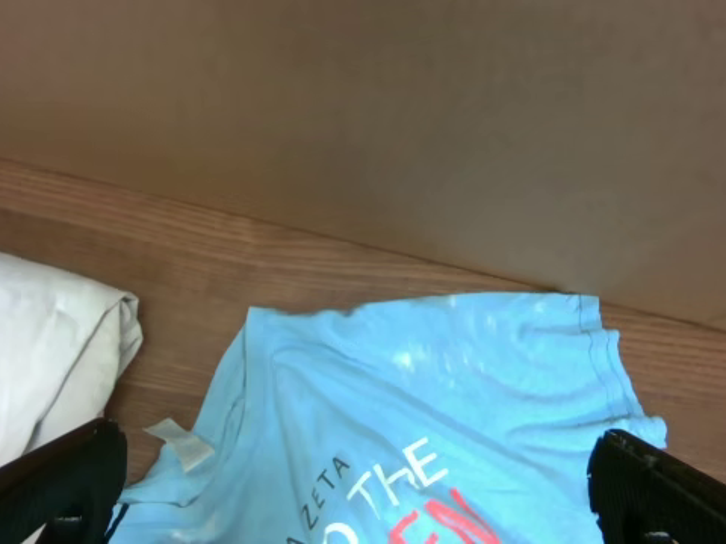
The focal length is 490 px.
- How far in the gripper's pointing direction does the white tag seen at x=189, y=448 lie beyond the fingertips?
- about 20.5 centimeters
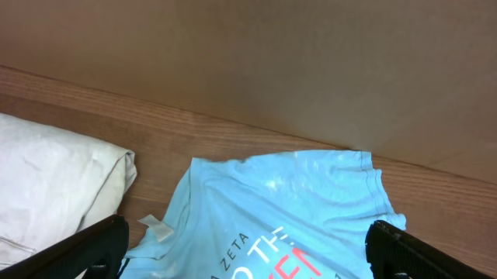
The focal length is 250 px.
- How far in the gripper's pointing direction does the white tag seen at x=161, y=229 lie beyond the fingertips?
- about 20.5 centimeters
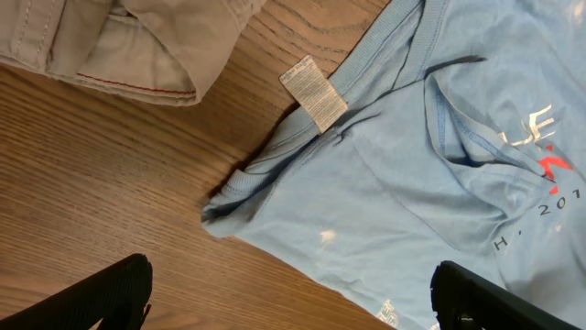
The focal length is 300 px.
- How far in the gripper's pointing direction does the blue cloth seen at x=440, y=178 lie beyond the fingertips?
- about 15.2 centimeters
